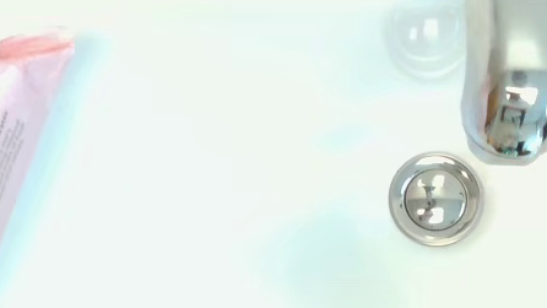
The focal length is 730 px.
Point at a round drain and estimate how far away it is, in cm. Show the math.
Location: (434, 190)
Opposite edges: (436, 154), (436, 246)
Apparent size = 246 - 154 = 92 px
Real size ≈ 5.7 cm
Depth = focal length × real size / apparent size = 730 × 5.7 / 92 = 45.2 cm
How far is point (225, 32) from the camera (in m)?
0.469
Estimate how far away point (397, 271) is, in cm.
45.3
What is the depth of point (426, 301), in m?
0.450
